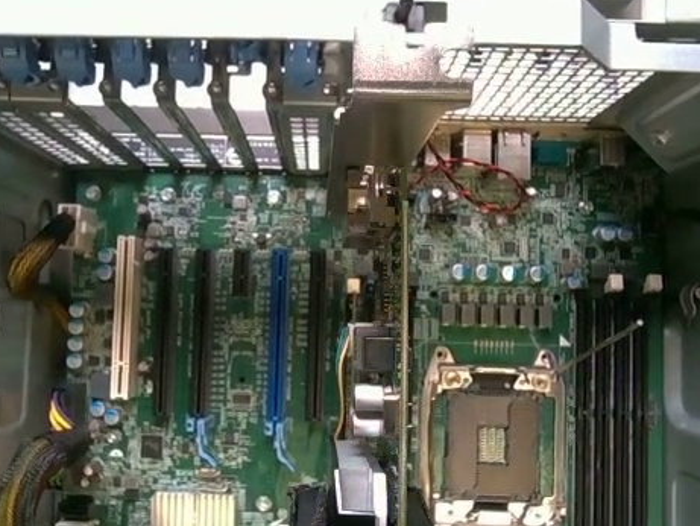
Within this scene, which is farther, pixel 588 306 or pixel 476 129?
pixel 588 306

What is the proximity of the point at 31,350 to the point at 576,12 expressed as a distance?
0.279 meters

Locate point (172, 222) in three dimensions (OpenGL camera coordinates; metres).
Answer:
(-0.098, 0.022, -0.326)

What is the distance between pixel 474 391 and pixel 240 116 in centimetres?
18.7

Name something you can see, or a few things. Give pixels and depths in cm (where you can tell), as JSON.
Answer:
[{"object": "thin red wire", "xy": [482, 187]}, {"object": "square silver processor socket", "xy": [489, 443], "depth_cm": 32.0}, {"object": "blue plastic clips", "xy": [129, 63], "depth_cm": 20.6}, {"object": "large green motherboard", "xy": [236, 412], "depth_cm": 31.7}]

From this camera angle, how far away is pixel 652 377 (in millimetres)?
328

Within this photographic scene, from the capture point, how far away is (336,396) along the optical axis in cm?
31.8

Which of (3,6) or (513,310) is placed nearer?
(3,6)

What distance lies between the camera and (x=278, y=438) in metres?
0.302

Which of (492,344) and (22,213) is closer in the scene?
(22,213)

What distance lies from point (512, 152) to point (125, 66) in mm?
188

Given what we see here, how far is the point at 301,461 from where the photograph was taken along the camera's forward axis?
316mm

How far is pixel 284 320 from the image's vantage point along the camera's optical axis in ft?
1.038

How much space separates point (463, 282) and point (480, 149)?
0.232 feet

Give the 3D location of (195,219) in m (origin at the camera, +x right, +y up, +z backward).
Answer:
(-0.086, 0.024, -0.327)

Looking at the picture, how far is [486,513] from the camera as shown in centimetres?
31.2

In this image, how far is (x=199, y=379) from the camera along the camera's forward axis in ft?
1.019

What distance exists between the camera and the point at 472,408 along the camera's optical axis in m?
0.321
